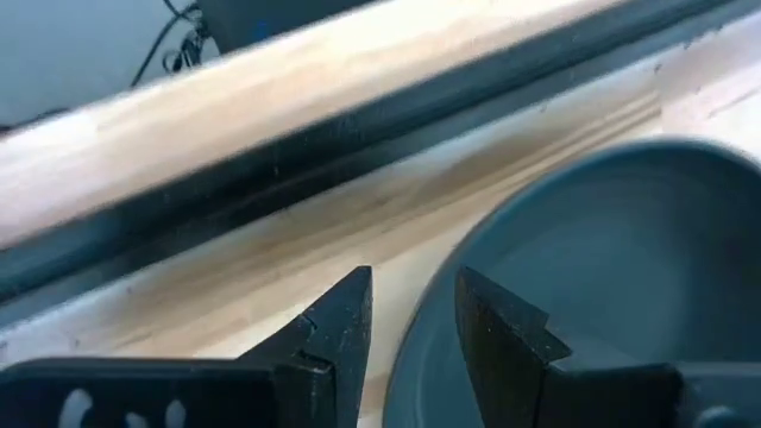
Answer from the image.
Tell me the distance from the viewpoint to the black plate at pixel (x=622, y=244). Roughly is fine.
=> ~156 mm.
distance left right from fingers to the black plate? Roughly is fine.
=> 88 mm right.
